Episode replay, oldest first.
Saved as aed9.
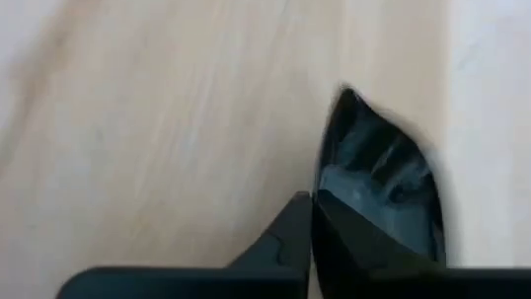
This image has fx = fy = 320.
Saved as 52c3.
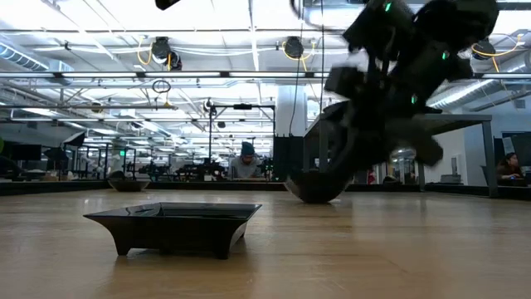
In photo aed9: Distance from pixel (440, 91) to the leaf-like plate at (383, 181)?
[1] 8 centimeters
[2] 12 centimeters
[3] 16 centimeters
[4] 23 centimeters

1

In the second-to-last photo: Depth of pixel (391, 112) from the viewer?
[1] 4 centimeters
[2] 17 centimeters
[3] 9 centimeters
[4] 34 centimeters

2

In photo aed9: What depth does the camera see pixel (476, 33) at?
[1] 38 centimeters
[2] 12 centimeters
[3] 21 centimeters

3

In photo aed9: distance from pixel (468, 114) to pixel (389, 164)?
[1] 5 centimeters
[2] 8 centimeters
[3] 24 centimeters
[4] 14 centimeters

2

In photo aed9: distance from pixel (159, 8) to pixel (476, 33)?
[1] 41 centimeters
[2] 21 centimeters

2

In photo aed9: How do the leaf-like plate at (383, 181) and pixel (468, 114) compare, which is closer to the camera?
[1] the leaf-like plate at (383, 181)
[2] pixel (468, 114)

1

